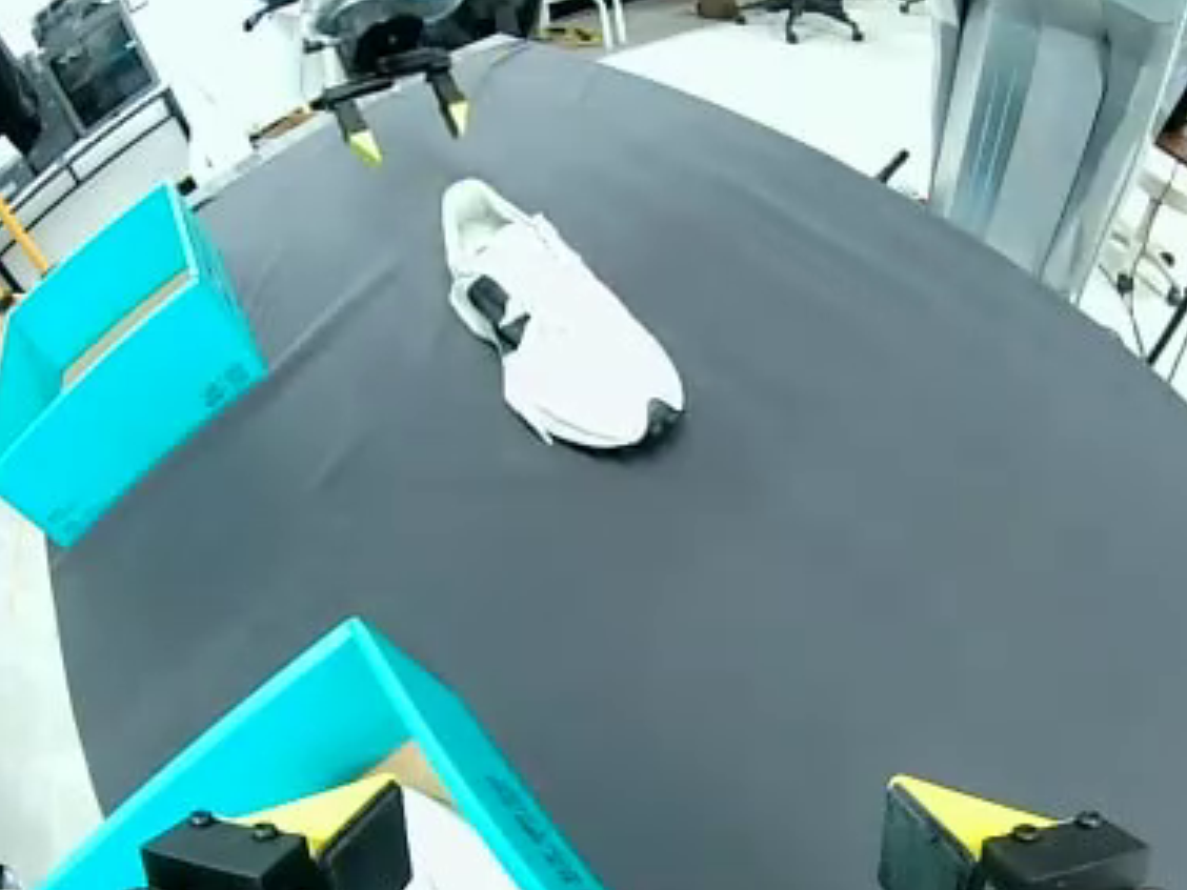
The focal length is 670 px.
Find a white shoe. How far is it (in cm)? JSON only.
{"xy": [585, 377], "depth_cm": 45.5}
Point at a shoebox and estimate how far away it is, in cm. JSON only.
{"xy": [131, 345], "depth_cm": 44.0}
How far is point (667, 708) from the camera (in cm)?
39.9
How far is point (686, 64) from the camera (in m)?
2.435
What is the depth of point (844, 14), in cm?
258.3
